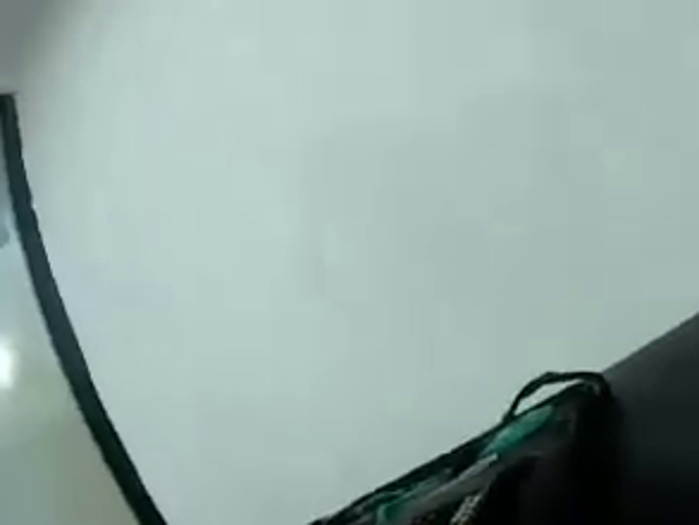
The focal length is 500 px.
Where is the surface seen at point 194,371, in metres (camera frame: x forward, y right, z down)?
(0.866, -0.285, 0.178)

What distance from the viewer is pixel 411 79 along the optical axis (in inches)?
24.18

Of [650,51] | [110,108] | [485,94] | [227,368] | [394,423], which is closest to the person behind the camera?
[650,51]

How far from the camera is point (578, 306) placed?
518 mm

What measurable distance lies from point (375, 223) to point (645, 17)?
41.6 cm

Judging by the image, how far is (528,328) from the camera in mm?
550

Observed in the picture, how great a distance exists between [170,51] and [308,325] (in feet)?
1.989

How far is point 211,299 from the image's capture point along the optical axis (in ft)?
2.703

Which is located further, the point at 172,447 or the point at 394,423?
the point at 172,447

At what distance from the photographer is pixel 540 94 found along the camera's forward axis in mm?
529

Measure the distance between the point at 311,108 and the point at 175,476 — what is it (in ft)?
2.465

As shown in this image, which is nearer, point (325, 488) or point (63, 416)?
point (325, 488)

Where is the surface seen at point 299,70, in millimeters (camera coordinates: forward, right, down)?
(707, -86, -283)

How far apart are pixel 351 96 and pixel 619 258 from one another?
0.400 metres

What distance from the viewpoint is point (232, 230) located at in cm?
78.7

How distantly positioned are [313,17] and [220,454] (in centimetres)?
73.6

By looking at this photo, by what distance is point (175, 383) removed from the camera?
2.954 feet

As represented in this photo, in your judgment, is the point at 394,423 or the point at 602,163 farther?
the point at 394,423

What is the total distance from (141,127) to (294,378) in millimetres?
585

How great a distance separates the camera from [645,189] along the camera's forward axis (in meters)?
0.472

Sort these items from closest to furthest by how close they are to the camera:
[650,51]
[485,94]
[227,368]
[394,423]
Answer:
[650,51] < [485,94] < [394,423] < [227,368]

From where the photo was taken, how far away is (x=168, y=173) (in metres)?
0.872

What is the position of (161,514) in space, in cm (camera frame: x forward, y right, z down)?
(99.2, -46.2, 52.6)
